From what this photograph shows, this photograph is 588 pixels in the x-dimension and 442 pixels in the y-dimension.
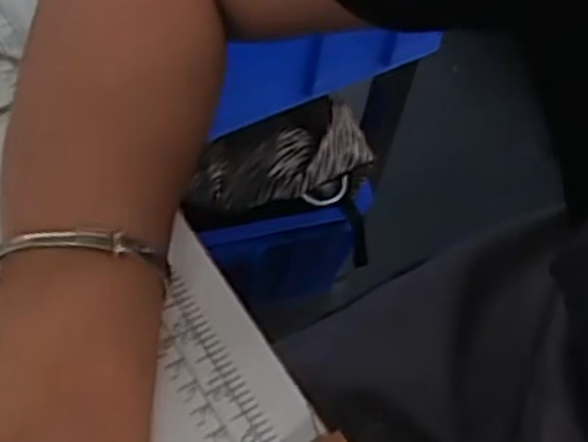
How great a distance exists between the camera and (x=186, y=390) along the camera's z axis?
294 mm

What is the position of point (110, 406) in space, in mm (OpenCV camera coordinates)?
(-54, 55, 239)

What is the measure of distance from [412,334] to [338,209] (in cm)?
35.9

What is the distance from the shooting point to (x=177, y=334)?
30.6cm

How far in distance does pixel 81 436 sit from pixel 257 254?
0.651m

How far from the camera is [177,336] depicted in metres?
0.305

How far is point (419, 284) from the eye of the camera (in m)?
0.544

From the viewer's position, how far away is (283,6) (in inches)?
12.66

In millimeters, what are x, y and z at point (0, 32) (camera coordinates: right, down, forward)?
(-142, -91, 388)

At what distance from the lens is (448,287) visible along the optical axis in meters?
0.534

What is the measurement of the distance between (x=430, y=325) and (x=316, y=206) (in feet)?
1.161

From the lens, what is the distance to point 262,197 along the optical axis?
0.839m

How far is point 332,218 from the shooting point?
2.856 feet

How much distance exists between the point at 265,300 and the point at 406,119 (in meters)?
0.284

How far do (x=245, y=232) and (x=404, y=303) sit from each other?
0.342m

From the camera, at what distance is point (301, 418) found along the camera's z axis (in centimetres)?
29.3

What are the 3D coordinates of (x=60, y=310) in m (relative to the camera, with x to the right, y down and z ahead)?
(-0.072, 0.028, 0.248)
